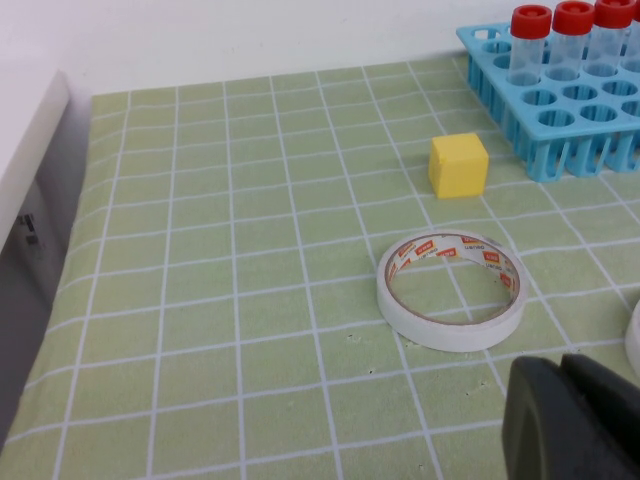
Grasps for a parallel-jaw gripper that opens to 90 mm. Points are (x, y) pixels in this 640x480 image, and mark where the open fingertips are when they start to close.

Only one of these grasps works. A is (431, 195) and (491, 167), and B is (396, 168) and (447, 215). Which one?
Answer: A

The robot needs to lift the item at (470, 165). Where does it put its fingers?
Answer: [[419, 180], [492, 172]]

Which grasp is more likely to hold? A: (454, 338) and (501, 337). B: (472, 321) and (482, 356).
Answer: B

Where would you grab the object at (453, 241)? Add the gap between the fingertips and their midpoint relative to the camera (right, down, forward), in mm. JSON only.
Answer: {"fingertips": [[361, 282], [409, 287]], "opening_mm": 33, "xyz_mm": [43, 26, 408]}

